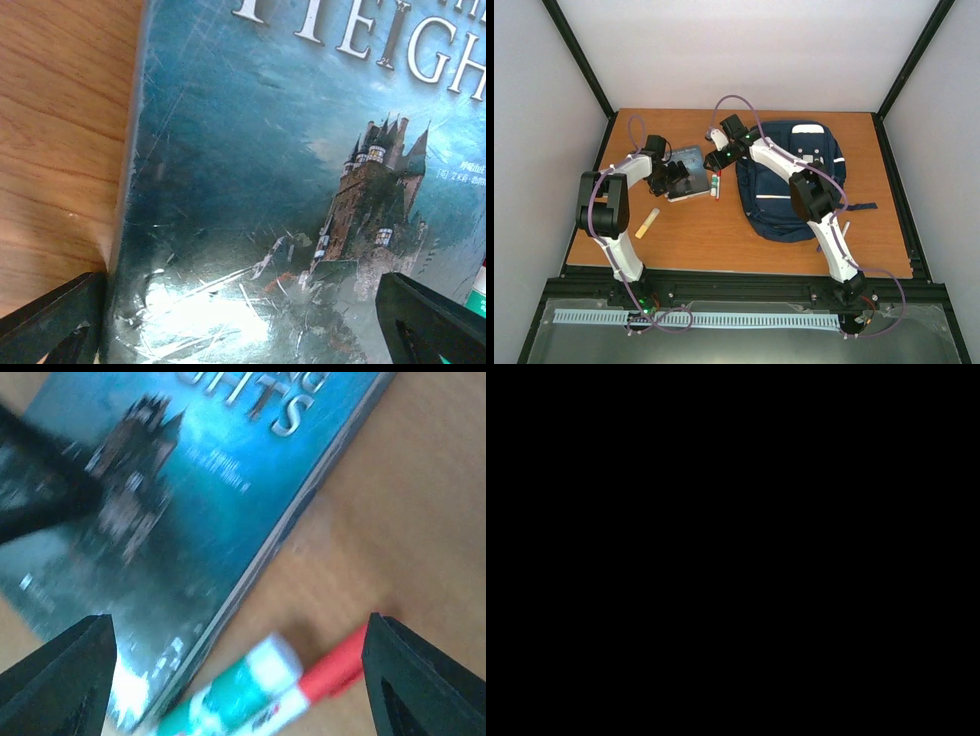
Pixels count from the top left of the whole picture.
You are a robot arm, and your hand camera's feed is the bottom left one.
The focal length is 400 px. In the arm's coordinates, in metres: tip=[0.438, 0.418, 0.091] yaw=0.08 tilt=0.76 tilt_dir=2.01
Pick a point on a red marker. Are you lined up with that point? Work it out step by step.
Red marker: pixel (343, 667)
Where the gripper would land if lowered straight down: (296, 620)
Offset right in the image: about 0.019 m
Offset up in the image: about -0.016 m
Image right, in the arm's axes = (cos(yaw), sin(yaw)) = (cos(0.08), sin(0.08)) = (0.997, 0.080)
Image up, in the arm's axes = (-sin(yaw), cos(yaw)) = (-0.080, 0.997)
Move = offset right * image right + offset up * image up = 0.019 * (0.997, 0.080) + (-0.016) * (-0.080, 0.997) = (0.020, -0.014) m
Goal = tip + move = (0.438, 0.418) + (0.020, -0.014) = (0.458, 0.404) m
Distance to move = sqrt(0.020^2 + (-0.014)^2) = 0.024 m
Lined up (within 0.02 m)? 0.024 >= 0.02, so no
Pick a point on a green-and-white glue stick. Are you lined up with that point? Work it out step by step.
Green-and-white glue stick: pixel (234, 697)
Where the gripper would land if lowered straight down: (296, 620)
Offset right in the image: about -0.020 m
Offset up in the image: about -0.026 m
Image right, in the arm's axes = (cos(yaw), sin(yaw)) = (cos(0.08), sin(0.08)) = (0.997, 0.080)
Image up, in the arm's axes = (-sin(yaw), cos(yaw)) = (-0.080, 0.997)
Move = offset right * image right + offset up * image up = -0.020 * (0.997, 0.080) + (-0.026) * (-0.080, 0.997) = (-0.018, -0.028) m
Goal = tip + move = (0.438, 0.418) + (-0.018, -0.028) = (0.420, 0.390) m
Distance to move = sqrt((-0.018)^2 + (-0.028)^2) = 0.033 m
Lined up (within 0.02 m)? 0.033 >= 0.02, so no
